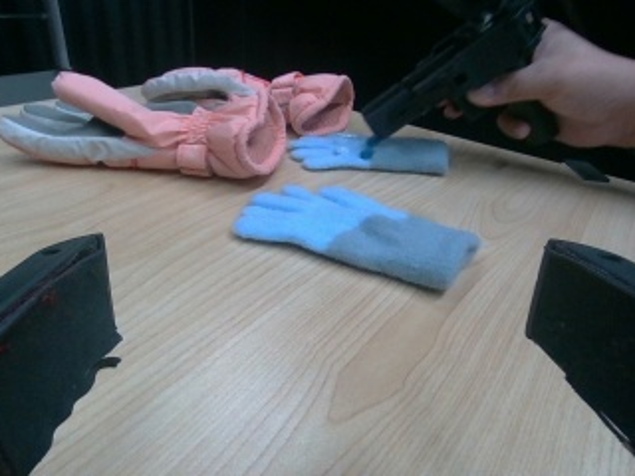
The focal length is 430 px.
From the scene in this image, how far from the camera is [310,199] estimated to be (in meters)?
0.28

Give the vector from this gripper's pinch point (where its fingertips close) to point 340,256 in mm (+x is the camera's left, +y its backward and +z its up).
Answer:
(-12, -121, -3)

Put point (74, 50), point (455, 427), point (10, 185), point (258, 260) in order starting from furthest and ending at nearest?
point (74, 50) → point (10, 185) → point (258, 260) → point (455, 427)

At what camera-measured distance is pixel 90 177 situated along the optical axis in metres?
0.30

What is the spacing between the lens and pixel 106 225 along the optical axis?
0.807 ft

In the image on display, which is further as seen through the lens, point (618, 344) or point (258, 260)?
point (258, 260)

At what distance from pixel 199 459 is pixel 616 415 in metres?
0.11

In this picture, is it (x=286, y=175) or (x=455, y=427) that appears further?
(x=286, y=175)

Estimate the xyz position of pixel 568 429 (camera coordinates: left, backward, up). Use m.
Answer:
(-0.089, -0.161, -0.069)

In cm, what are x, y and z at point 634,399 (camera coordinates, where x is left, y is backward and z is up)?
(-4.9, -7.2, -2.5)

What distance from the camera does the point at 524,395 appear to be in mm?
173

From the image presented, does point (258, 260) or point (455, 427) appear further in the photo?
point (258, 260)

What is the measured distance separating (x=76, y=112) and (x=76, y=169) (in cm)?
4.7

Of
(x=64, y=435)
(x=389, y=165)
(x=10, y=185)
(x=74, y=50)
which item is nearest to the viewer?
(x=64, y=435)

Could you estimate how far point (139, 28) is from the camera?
1356 mm

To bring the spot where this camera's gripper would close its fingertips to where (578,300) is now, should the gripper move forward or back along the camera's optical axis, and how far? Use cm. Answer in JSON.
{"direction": "back", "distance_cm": 3.3}

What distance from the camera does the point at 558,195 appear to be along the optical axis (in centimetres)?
35.1

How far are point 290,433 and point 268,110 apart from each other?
267 mm

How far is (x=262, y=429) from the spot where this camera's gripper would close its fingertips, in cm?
6.8

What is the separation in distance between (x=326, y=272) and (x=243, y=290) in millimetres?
46

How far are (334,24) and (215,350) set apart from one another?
640 millimetres

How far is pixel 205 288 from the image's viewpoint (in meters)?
0.21

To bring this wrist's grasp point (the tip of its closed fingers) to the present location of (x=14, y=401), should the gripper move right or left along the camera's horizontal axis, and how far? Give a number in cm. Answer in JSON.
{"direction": "left", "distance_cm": 4.4}

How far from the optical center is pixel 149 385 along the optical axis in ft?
0.51

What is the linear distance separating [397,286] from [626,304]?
154 mm

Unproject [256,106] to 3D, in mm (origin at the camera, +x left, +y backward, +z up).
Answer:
(44, -311, 96)

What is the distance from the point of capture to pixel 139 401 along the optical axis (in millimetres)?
148
